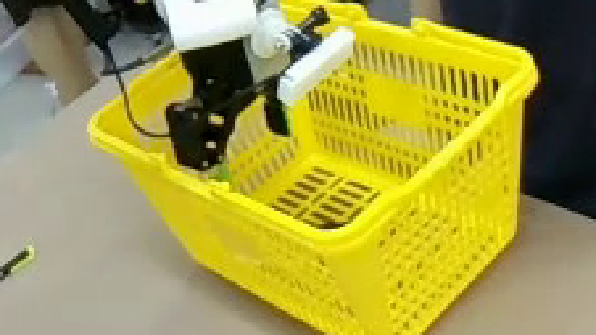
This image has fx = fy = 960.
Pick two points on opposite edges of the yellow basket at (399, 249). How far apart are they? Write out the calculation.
Physical size ≈ 27.3 cm
Opposite edges: (243, 285), (387, 25)
Size in the image = √((387 − 243)² + (285 − 25)²) = 297 px
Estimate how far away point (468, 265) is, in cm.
81.9
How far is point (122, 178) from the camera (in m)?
1.141
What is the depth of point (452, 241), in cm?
77.6
